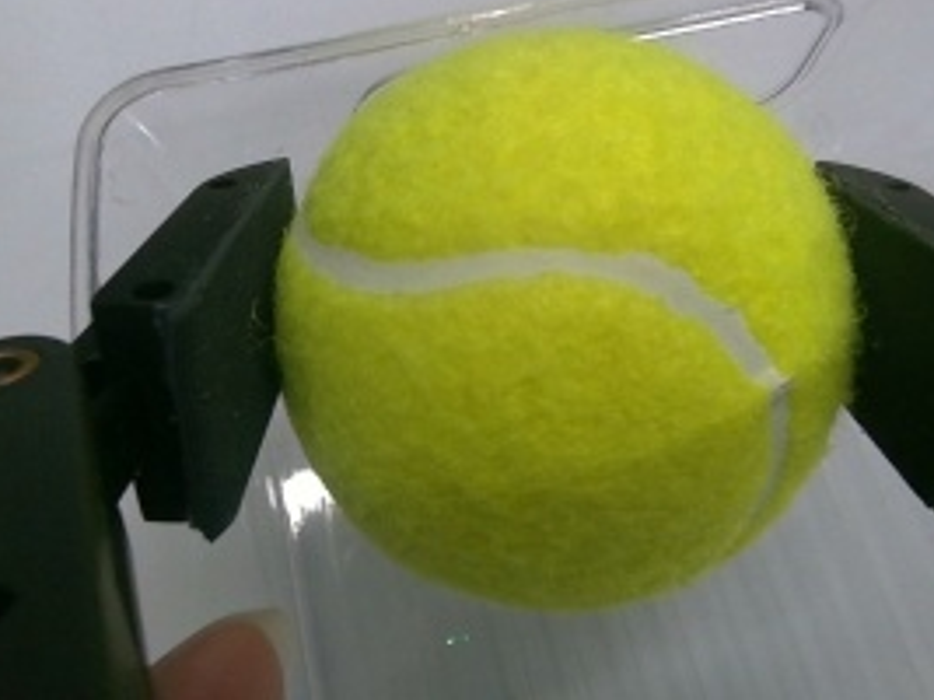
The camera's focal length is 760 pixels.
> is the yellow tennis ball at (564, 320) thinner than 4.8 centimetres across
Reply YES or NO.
NO.
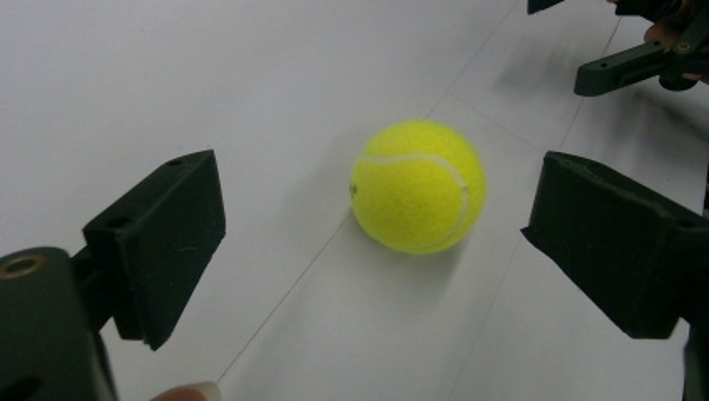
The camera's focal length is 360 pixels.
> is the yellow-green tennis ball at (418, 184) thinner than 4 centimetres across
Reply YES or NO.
NO.
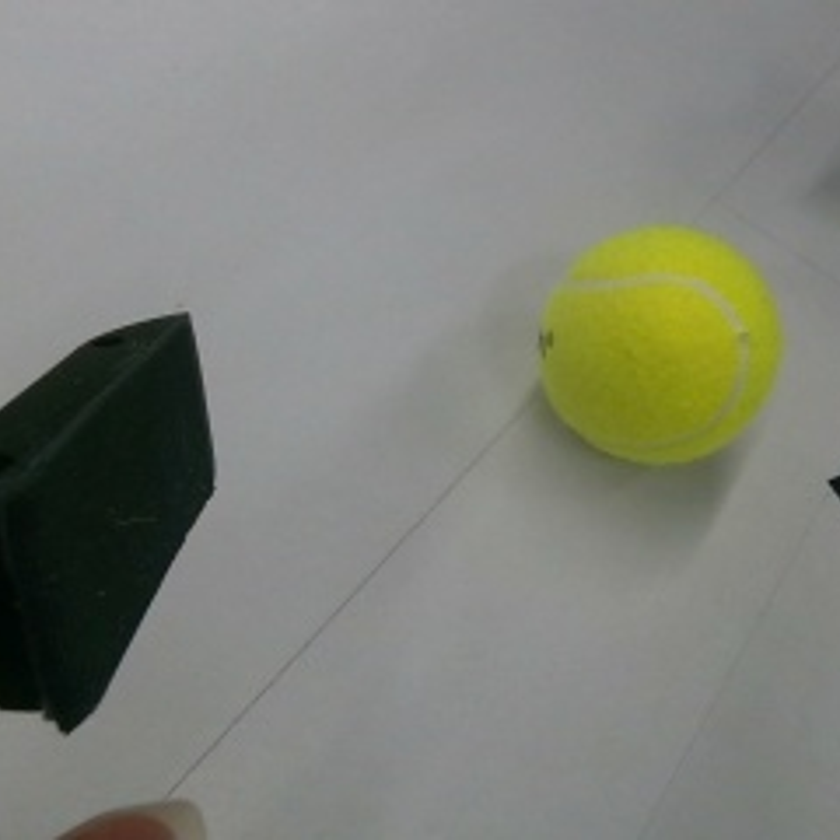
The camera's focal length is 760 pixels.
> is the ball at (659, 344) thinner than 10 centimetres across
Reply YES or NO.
YES.
